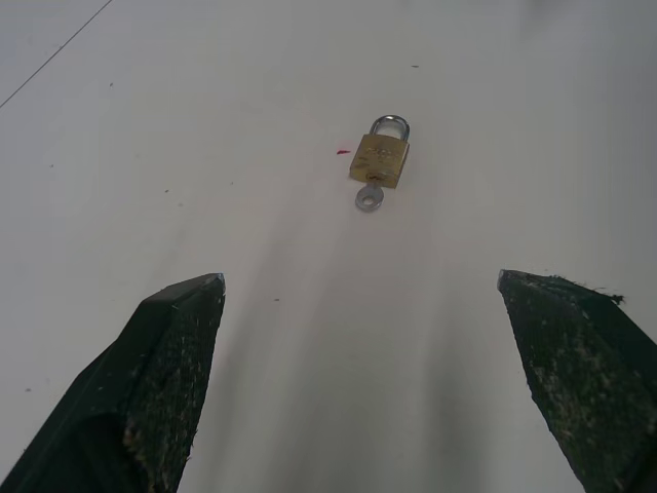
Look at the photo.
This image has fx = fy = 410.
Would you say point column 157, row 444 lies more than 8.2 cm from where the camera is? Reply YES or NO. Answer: NO
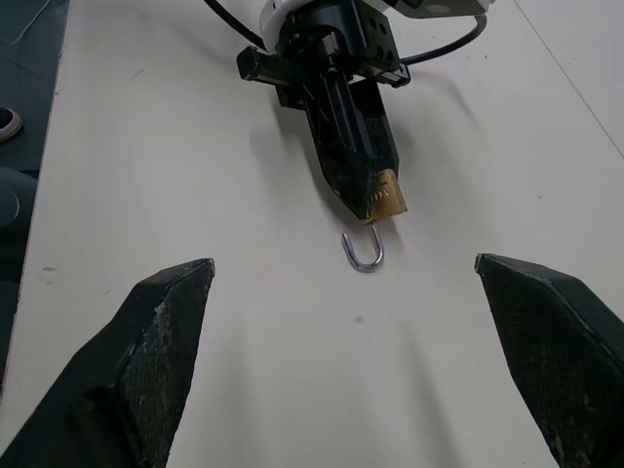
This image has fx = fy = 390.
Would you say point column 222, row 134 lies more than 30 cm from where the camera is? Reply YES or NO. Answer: NO
